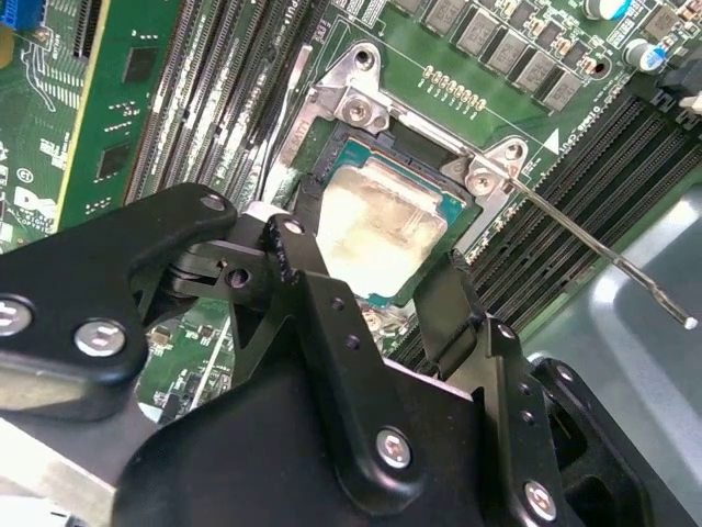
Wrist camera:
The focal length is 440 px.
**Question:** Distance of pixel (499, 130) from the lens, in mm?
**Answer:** 136 mm.

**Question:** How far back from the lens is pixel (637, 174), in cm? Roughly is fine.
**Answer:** Approximately 14 cm.

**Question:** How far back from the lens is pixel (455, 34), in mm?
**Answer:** The depth is 120 mm.

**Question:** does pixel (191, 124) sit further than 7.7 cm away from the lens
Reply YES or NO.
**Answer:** YES

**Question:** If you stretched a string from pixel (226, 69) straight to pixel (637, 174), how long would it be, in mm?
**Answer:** Roughly 135 mm in a straight line.

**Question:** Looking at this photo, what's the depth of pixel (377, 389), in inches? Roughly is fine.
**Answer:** 3 in.

